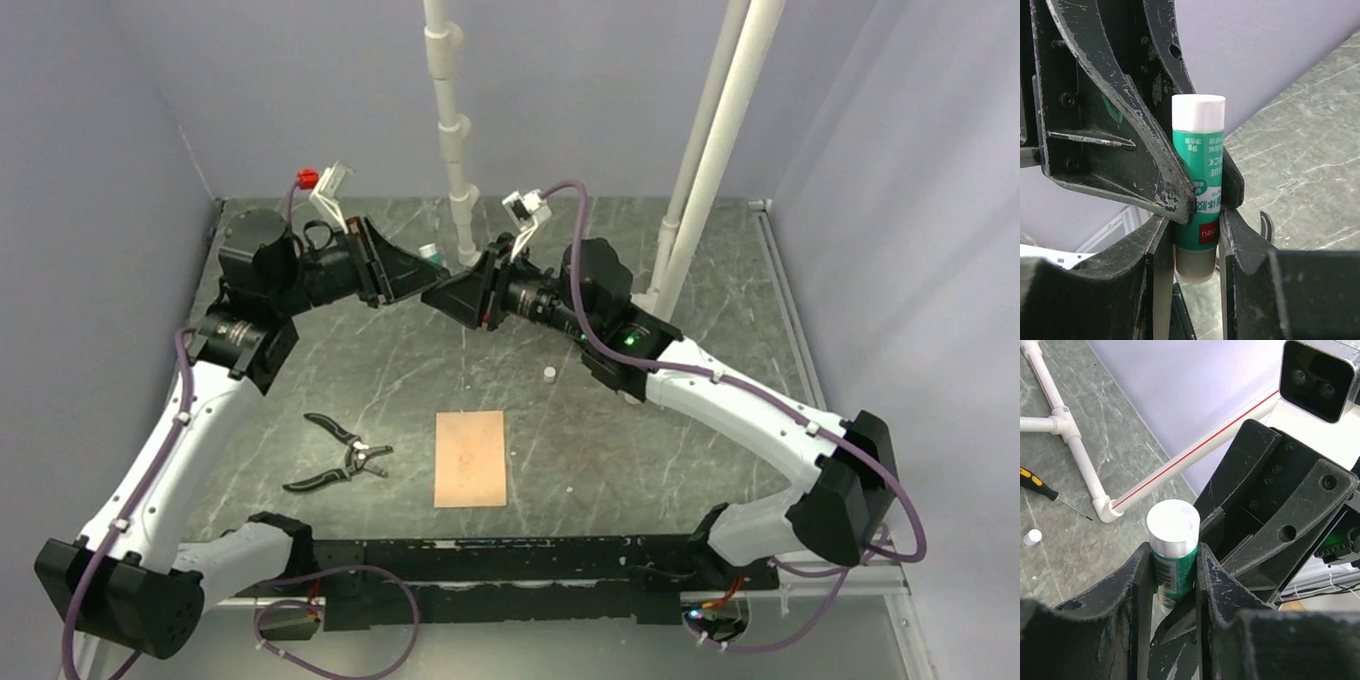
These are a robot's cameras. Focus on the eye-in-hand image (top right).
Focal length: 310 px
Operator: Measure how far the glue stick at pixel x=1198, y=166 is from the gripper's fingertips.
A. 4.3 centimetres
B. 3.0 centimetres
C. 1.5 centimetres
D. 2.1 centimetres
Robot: A
